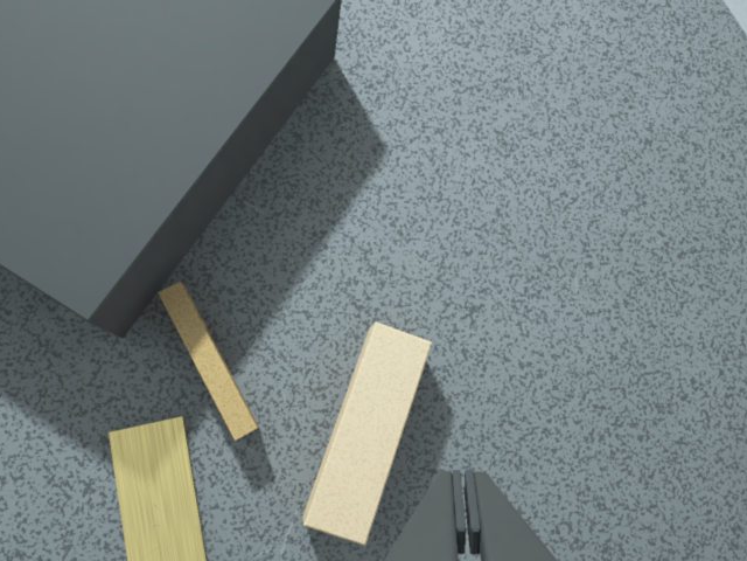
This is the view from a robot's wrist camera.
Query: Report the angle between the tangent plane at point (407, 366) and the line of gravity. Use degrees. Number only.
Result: 90
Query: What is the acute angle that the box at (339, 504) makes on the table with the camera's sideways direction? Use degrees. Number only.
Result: 71
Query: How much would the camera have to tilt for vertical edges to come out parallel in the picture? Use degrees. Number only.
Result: 77
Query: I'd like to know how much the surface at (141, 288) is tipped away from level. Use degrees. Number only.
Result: 90
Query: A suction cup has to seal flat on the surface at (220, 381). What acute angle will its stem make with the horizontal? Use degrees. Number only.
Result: 90
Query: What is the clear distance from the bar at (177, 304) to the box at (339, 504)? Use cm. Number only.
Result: 3.5
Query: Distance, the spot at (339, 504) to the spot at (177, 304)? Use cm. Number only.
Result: 12.1
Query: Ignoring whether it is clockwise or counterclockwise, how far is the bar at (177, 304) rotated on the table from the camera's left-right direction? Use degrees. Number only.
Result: 61
